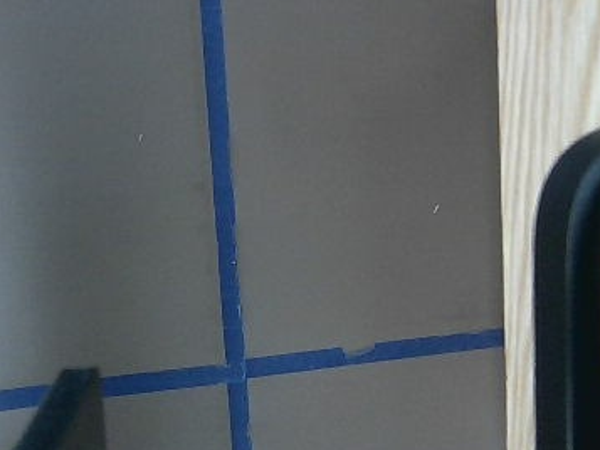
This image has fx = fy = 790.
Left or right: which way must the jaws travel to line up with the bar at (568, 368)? Right, I think.
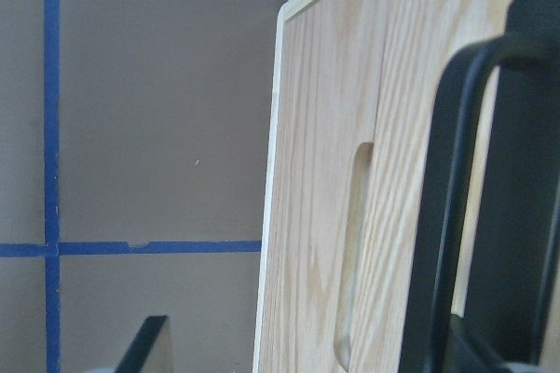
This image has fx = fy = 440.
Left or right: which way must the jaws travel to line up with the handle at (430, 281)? Right, I think.
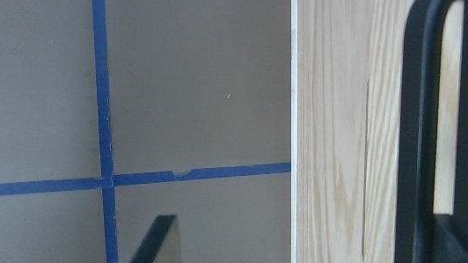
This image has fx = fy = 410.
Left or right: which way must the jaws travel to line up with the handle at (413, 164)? Right, I think.
